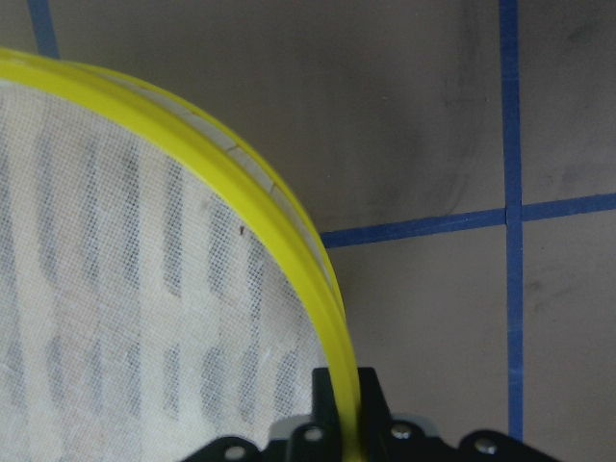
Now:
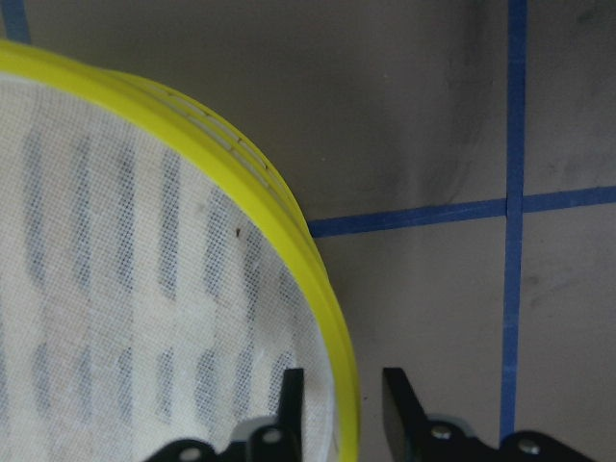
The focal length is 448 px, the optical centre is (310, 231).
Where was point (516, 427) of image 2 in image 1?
[525, 429]
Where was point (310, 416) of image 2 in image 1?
hidden
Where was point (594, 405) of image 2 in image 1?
[602, 408]
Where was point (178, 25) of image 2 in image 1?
[195, 60]
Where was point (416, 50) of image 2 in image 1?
[413, 73]
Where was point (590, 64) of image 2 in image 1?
[582, 79]
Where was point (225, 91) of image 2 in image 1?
[238, 118]
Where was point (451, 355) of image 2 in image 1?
[458, 359]
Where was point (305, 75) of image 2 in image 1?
[310, 100]
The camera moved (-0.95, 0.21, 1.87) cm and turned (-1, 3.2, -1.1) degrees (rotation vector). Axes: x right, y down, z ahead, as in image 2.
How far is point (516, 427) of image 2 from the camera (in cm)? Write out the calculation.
Match in image 1: (525, 429)
Lens distortion: small
With the camera's turn undone = (525, 429) rotated by (1, -3.2, 1.1) degrees = (490, 419)
Parallax in x = 490 - 516 = -26 px
Pixels from centre = 490 - 310 = 180 px
Depth = (focal length * move right - pixels from centre * move ahead) / parallax = (448 * (-0.95) - 180 * 1.87) / (-26) = (-425.6 - 336.6) / (-26) = -762.2 / (-26) = 29.3 cm
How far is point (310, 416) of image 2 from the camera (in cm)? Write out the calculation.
Match in image 1: hidden, so can't triangulate
Estimated depth ≈ 15.1 cm
